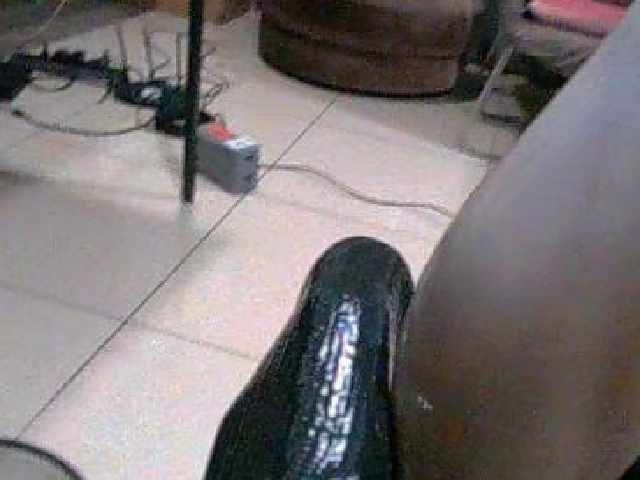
**Question:** Distance of the point at column 204, row 181 from the lens?
**Answer:** 151.8cm.

**Question:** Camera distance of the point at column 461, row 447?
**Answer:** 5.9cm.

**Question:** is the point at column 39, row 408 behind the point at column 375, row 349 depth-wise
**Answer:** Yep.

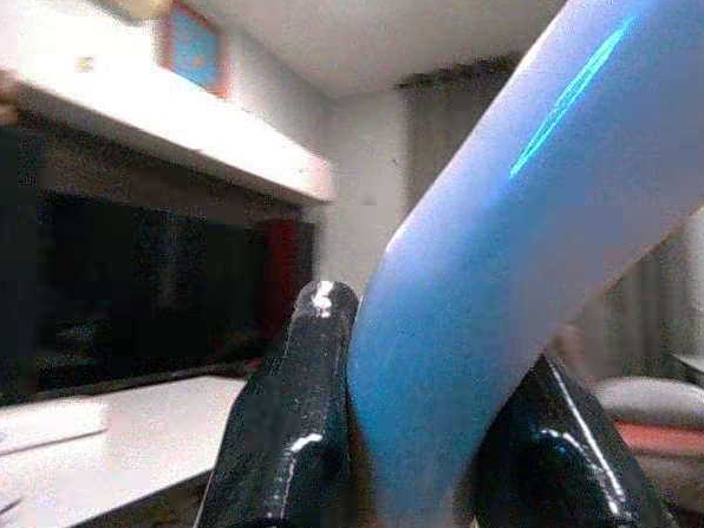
**Question:** Distance of the point at column 349, row 365 from the lens?
**Answer:** 6.5cm.

**Question:** Camera distance of the point at column 70, row 434?
**Answer:** 87.7cm.

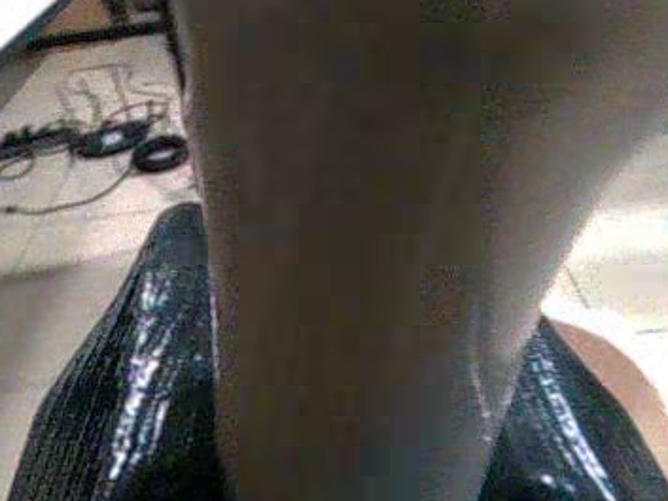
**Question:** Distance of the point at column 438, row 14 from the lens?
**Answer:** 4.7cm.

**Question:** Camera distance of the point at column 589, row 195?
**Answer:** 5.8cm.

